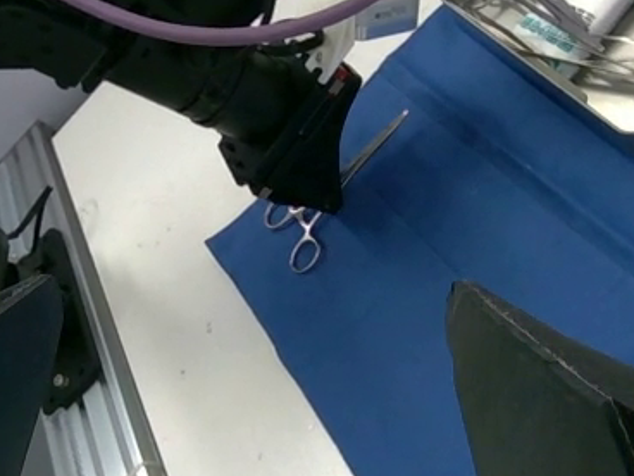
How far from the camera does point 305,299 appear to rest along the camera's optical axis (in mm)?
492

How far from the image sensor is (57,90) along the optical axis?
80.9 centimetres

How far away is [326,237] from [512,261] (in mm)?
141

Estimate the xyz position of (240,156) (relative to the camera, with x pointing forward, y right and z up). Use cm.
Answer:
(43.4, -5.0, 5.3)

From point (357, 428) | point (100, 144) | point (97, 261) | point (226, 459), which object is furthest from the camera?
point (100, 144)

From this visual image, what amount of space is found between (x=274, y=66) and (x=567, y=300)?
0.21 metres

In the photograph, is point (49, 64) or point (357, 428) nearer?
point (49, 64)

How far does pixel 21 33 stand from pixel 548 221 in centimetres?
31.0

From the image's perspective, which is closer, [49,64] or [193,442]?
[49,64]

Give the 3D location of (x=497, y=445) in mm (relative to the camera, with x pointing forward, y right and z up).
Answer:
(118, 30, -35)

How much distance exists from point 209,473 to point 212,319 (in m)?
0.12

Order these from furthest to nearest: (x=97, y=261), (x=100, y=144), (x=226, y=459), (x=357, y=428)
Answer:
(x=100, y=144) > (x=97, y=261) > (x=226, y=459) > (x=357, y=428)

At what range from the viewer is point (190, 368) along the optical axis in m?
0.53

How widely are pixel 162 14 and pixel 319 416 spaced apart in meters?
0.27

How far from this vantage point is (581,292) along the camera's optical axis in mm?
389

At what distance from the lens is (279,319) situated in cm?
49.6

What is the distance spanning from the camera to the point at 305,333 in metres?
0.48

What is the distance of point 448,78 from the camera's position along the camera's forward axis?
1.629 ft

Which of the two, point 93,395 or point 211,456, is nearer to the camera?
point 211,456

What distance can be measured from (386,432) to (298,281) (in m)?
0.13

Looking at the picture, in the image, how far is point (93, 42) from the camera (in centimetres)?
31.7

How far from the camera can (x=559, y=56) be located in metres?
0.44

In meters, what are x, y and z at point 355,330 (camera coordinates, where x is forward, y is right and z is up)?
(0.458, 0.025, -0.061)
